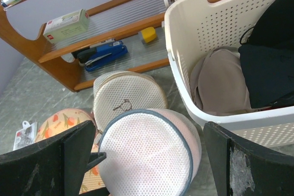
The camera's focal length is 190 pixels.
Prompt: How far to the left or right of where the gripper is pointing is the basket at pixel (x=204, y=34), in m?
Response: 0.111m to the right.

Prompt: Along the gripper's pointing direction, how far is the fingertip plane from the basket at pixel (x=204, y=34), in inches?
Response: Approximately 11.5in.

